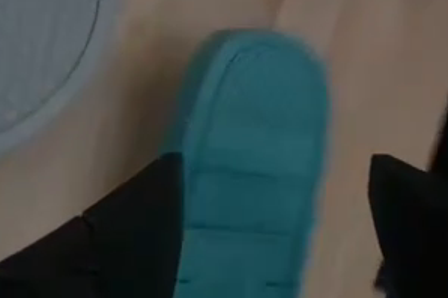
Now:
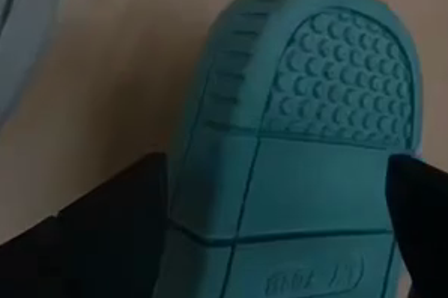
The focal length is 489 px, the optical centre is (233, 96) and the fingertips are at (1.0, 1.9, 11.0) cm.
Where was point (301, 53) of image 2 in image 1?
[235, 74]
